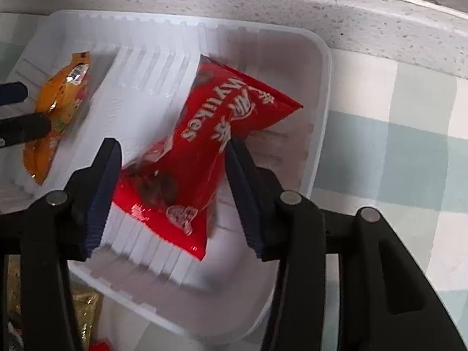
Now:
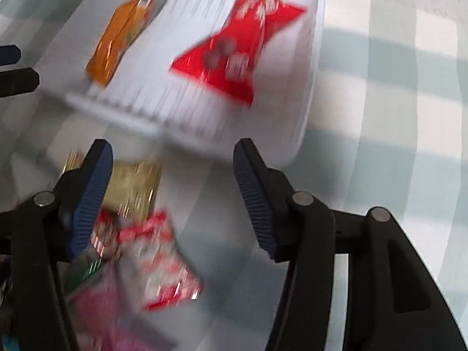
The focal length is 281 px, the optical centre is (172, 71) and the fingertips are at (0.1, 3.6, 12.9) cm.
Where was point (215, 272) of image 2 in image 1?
out of view
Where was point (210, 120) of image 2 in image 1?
[153, 262]
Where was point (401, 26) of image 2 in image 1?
[434, 105]
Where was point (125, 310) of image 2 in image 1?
out of view
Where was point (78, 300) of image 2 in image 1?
out of view
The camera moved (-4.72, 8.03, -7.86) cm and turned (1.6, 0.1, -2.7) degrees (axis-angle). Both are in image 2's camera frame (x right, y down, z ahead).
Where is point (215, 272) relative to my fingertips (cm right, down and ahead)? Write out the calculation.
Match in image 1: out of view, so can't triangulate
Depth ≈ 15.8 cm
Right of the camera ≈ 3.0 cm
Down from the camera ≈ 14.1 cm
Offset = (right, down, depth) - fingertips = (3.0, 14.1, 15.8) - (0.1, 3.6, 12.9) = (2.9, 10.5, 2.9) cm
Would the fingertips close on that exact spot? no
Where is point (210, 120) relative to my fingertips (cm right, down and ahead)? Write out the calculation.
Match in image 1: (153, 262)
Lens distortion: too large to triangulate
Depth ≈ 22.8 cm
Right of the camera ≈ 3.2 cm
Down from the camera ≈ 4.1 cm
Offset = (right, down, depth) - fingertips = (3.2, 4.1, 22.8) - (0.1, 3.6, 12.9) = (3.1, 0.5, 9.9) cm
Would the fingertips close on that exact spot? no
